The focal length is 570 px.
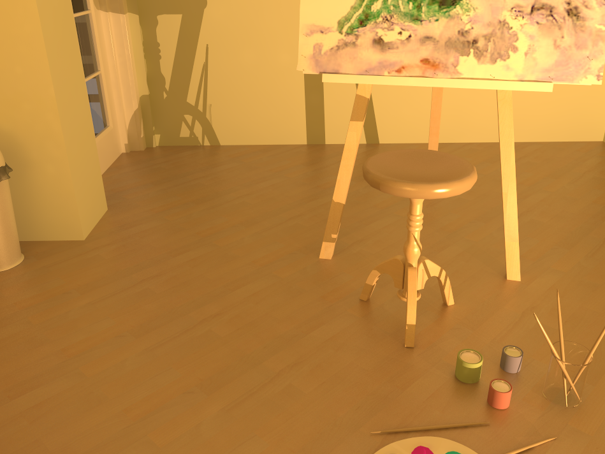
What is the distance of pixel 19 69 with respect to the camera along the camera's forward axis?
7.25ft

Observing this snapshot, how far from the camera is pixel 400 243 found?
8.06 ft

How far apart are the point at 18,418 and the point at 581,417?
153 cm

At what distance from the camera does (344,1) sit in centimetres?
203

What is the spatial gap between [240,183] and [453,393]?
1.86m

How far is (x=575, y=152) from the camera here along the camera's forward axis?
3.57m

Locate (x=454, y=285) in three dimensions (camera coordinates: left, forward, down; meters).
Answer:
(-0.58, 2.14, 0.22)

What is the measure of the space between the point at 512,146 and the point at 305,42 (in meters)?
0.85

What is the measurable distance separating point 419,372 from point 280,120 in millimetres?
2378

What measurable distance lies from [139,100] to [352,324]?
238cm

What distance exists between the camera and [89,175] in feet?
8.54

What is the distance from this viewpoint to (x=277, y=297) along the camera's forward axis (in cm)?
208

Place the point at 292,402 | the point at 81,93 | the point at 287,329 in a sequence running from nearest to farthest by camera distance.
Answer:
the point at 292,402 < the point at 287,329 < the point at 81,93

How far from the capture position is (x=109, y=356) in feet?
5.86

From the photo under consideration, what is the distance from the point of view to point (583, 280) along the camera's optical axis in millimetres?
2156

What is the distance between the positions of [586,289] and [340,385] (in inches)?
42.4

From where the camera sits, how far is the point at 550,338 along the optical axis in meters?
1.83

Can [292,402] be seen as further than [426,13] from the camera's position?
No

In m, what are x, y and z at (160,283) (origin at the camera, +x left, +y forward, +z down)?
(0.54, 2.18, 0.22)

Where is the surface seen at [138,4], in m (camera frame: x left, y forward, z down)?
(0.99, 3.41, -1.33)

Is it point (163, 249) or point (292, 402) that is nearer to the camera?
point (292, 402)

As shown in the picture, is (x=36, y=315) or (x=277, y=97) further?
(x=277, y=97)

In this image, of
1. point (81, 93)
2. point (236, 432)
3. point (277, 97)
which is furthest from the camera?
point (277, 97)
